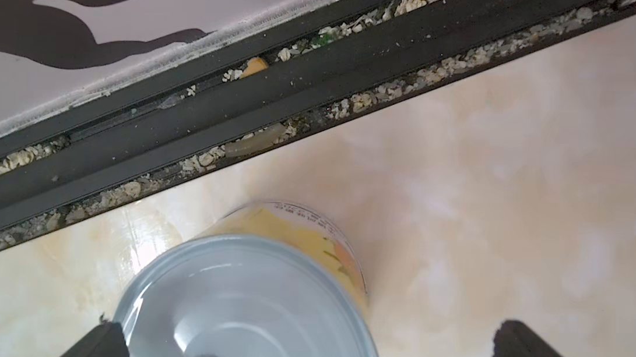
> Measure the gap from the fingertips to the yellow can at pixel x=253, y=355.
0.014 metres
